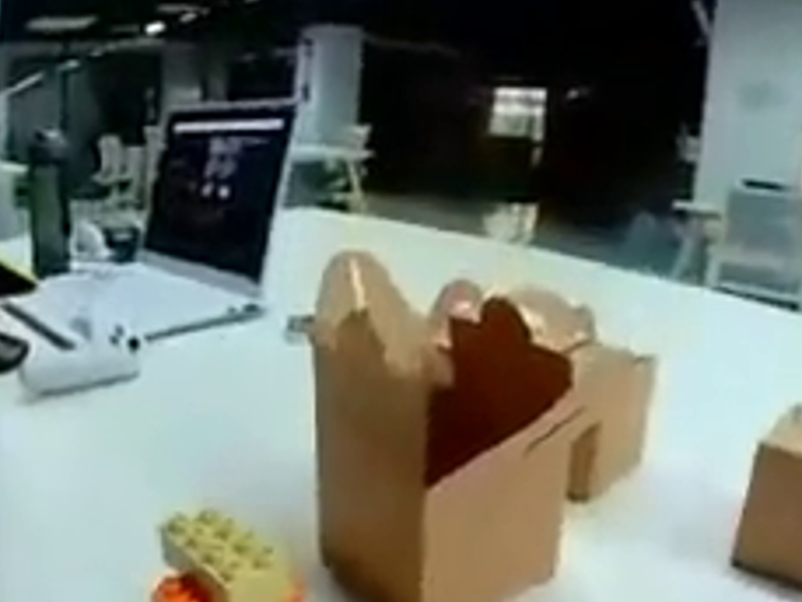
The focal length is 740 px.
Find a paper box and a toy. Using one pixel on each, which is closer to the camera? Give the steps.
Paper box: pixel (450, 418), depth ≈ 41.4 cm
Toy: pixel (232, 589), depth ≈ 27.5 cm
Depths: 27.5 < 41.4
Closer to the camera: toy
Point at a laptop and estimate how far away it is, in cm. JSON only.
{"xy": [218, 187], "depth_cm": 90.2}
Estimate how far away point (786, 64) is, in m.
4.79
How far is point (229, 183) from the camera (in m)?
0.89
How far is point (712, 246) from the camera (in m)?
3.51
